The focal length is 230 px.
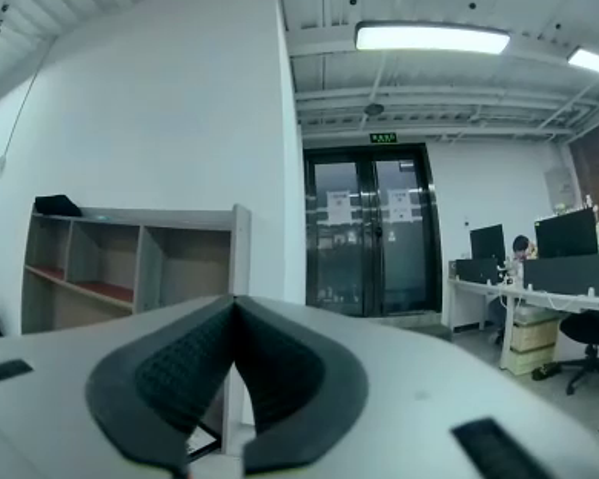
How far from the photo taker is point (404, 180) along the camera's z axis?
3196 mm

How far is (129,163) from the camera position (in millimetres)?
639

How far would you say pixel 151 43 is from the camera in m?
0.66

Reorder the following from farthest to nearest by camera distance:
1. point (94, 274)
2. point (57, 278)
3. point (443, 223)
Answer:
point (443, 223) > point (94, 274) > point (57, 278)

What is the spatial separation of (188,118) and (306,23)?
4.770 feet

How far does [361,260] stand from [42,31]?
431.8cm

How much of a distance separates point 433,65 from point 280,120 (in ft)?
7.08

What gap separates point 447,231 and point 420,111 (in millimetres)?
1578

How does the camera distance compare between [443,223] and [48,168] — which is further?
[443,223]

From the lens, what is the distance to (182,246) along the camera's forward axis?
624 millimetres

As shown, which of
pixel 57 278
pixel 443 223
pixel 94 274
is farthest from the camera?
pixel 443 223

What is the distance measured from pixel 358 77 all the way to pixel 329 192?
1579 millimetres

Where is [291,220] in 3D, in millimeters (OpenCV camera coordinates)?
(-25, -58, 717)

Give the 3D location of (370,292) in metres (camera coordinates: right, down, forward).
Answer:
(0.936, 0.701, 3.164)

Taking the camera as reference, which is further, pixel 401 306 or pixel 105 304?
pixel 401 306

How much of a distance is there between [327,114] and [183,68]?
91.27 inches

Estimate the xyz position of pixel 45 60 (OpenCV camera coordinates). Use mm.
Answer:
(-1899, -1286, 700)

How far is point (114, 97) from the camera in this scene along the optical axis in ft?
2.14

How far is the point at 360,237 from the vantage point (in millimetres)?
3197

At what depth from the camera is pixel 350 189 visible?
322.6 cm

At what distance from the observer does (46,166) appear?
0.66 meters

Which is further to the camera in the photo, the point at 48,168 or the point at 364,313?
the point at 364,313

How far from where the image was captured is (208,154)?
63.3 cm
